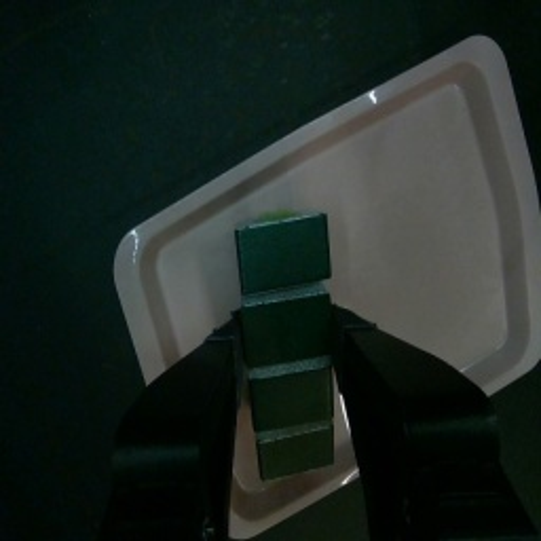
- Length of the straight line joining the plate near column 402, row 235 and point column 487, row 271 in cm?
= 5.4
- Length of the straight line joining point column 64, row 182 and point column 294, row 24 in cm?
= 12.7
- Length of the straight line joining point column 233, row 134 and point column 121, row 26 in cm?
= 6.3
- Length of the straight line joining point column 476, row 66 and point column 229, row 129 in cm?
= 12.7
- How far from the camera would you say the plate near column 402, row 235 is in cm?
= 18.0
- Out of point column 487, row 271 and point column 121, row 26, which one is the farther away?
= point column 487, row 271
